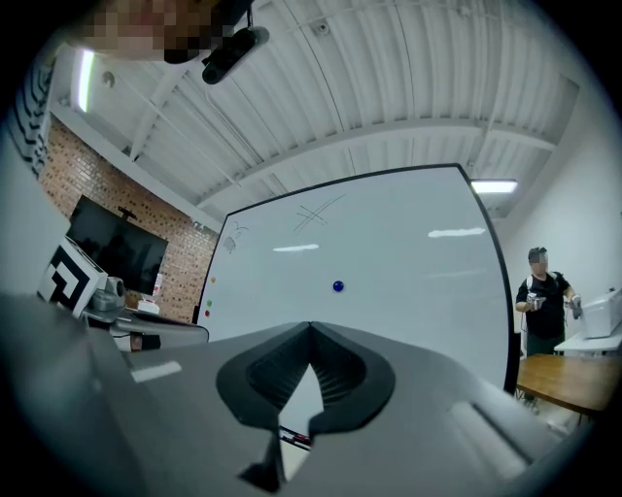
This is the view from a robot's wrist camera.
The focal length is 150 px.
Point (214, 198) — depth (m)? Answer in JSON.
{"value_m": 2.135}

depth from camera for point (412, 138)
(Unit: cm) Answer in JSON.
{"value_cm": 140.9}

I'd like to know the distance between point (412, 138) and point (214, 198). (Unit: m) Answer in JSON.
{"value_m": 3.080}

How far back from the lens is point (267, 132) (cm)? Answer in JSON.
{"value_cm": 146.2}

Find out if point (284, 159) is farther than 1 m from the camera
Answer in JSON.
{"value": true}

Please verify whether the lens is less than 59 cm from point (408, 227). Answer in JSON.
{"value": true}

